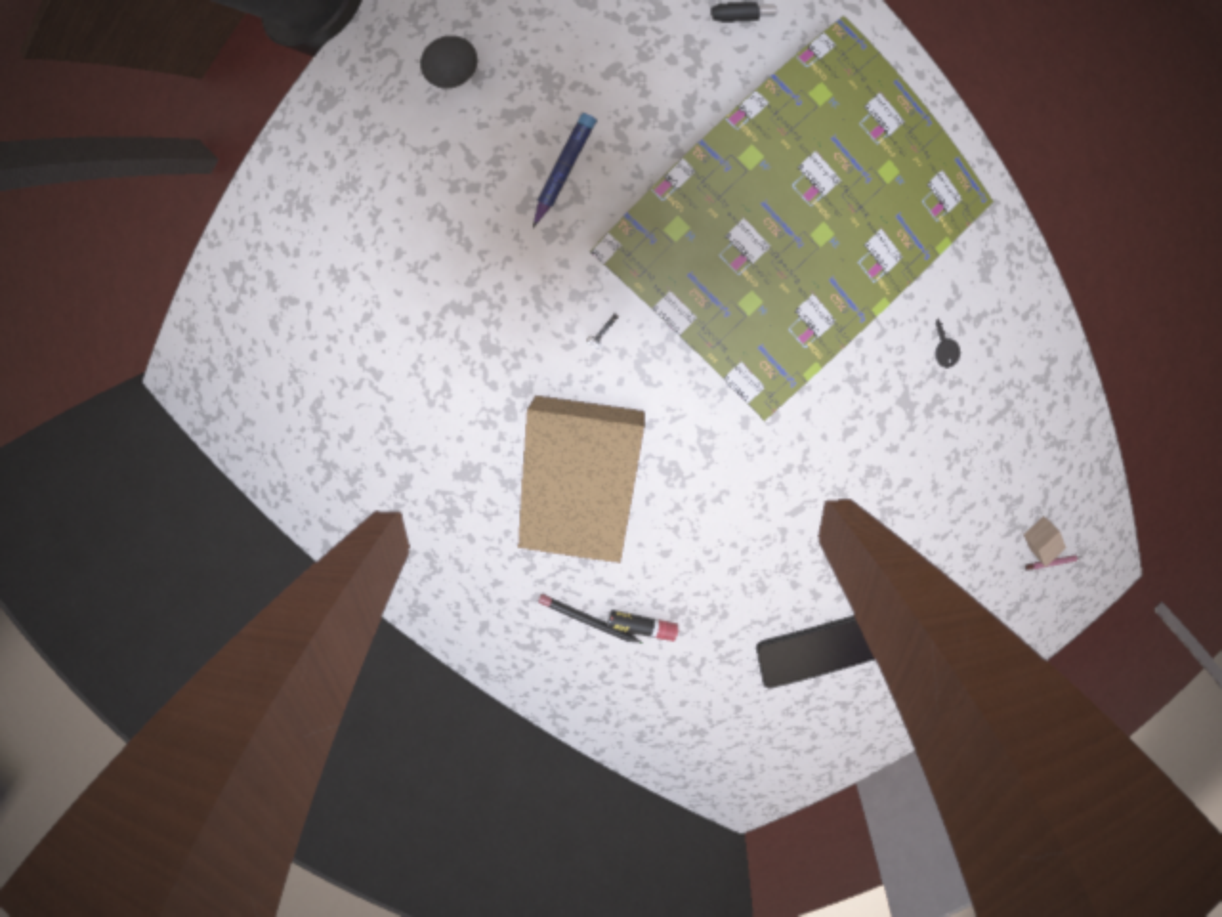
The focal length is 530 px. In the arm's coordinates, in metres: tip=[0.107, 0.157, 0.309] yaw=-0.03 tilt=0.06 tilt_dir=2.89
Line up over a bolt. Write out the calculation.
Bolt: at (600, 335)
Where the gripper would land: (631, 326)
Error right in the image ≈ -0.022 m
Error up in the image ≈ -0.006 m
Image right, in the arm's axes = (cos(yaw), sin(yaw)) = (cos(-0.03), sin(-0.03)) = (1.000, -0.030)
Image up, in the arm's axes = (-sin(yaw), cos(yaw)) = (0.030, 1.000)
Move = error right × image right + error up × image up = -0.022 × (1.000, -0.030) + (-0.006) × (0.030, 1.000) = (-0.022, -0.005) m
New position = tip + move = (0.107, 0.157) + (-0.022, -0.005) = (0.085, 0.152) m
Length of the move = √((-0.022)² + (-0.005)²) = 0.023 m
Lined up before the move (within 0.02 m)? 0.023 ≥ 0.02, so no
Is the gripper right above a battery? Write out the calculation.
Battery: at (642, 625)
Where the gripper would land: (631, 326)
Error right in the image ≈ 0.010 m
Error up in the image ≈ -0.265 m
Image right, in the arm's axes = (cos(yaw), sin(yaw)) = (cos(-0.03), sin(-0.03)) = (1.000, -0.030)
Image up, in the arm's axes = (-sin(yaw), cos(yaw)) = (0.030, 1.000)
Move = error right × image right + error up × image up = 0.010 × (1.000, -0.030) + (-0.265) × (0.030, 1.000) = (0.002, -0.265) m
New position = tip + move = (0.107, 0.157) + (0.002, -0.265) = (0.109, -0.108) m
Length of the move = √(0.002² + (-0.265)²) = 0.265 m
Lined up (within 0.02 m)? 0.265 ≥ 0.02, so no
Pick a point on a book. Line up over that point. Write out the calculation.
Book: at (797, 218)
Where the gripper would land: (631, 326)
Error right in the image ≈ 0.109 m
Error up in the image ≈ 0.080 m
Image right, in the arm's axes = (cos(yaw), sin(yaw)) = (cos(-0.03), sin(-0.03)) = (1.000, -0.030)
Image up, in the arm's axes = (-sin(yaw), cos(yaw)) = (0.030, 1.000)
Move = error right × image right + error up × image up = 0.109 × (1.000, -0.030) + 0.080 × (0.030, 1.000) = (0.111, 0.077) m
New position = tip + move = (0.107, 0.157) + (0.111, 0.077) = (0.218, 0.234) m
Length of the move = √(0.111² + 0.077²) = 0.135 m
Lined up before the move (within 0.02 m)? 0.135 ≥ 0.02, so no
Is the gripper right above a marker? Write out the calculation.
Marker: at (564, 165)
Where the gripper would land: (631, 326)
Error right in the image ≈ -0.042 m
Error up in the image ≈ 0.115 m
Image right, in the arm's axes = (cos(yaw), sin(yaw)) = (cos(-0.03), sin(-0.03)) = (1.000, -0.030)
Image up, in the arm's axes = (-sin(yaw), cos(yaw)) = (0.030, 1.000)
Move = error right × image right + error up × image up = -0.042 × (1.000, -0.030) + 0.115 × (0.030, 1.000) = (-0.039, 0.116) m
New position = tip + move = (0.107, 0.157) + (-0.039, 0.116) = (0.068, 0.273) m
Length of the move = √((-0.039)² + 0.116²) = 0.122 m
Lined up (within 0.02 m)? 0.122 ≥ 0.02, so no
